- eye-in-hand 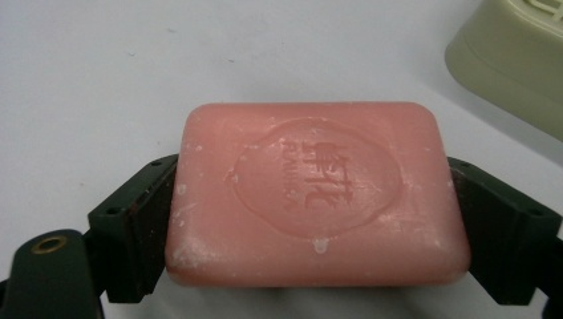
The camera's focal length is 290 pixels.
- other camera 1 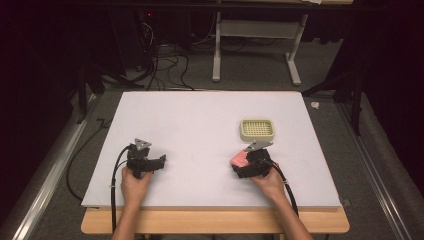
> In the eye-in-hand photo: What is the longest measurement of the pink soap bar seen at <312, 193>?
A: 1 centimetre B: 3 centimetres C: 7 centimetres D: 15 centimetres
C: 7 centimetres
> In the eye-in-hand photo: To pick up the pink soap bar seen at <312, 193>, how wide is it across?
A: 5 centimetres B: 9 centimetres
A: 5 centimetres
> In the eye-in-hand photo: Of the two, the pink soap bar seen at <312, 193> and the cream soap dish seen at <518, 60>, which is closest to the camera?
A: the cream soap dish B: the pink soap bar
B: the pink soap bar
